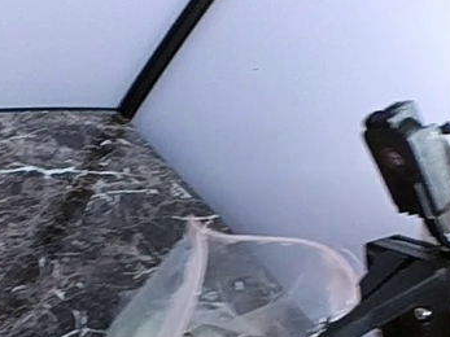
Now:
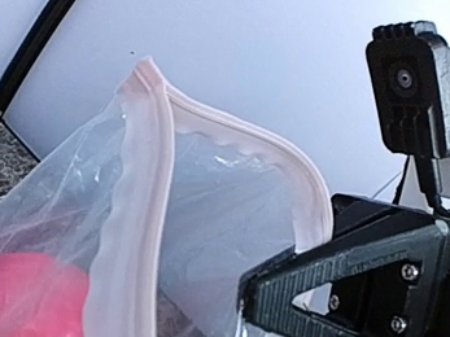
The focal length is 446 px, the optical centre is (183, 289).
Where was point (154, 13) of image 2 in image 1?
[274, 34]
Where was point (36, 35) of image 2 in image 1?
[164, 51]
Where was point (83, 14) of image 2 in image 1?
[207, 33]
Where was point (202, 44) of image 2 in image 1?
[319, 63]
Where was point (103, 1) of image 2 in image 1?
[225, 22]
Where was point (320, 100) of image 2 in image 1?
[425, 114]
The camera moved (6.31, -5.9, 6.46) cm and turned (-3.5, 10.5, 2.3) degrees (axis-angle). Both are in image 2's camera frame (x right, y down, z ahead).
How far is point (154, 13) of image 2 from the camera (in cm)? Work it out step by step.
Match in image 1: (274, 34)
Lens distortion: too large to triangulate
Depth ≈ 61.7 cm
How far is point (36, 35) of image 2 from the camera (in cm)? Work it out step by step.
Match in image 1: (164, 51)
Lens distortion: too large to triangulate
Depth ≈ 67.6 cm
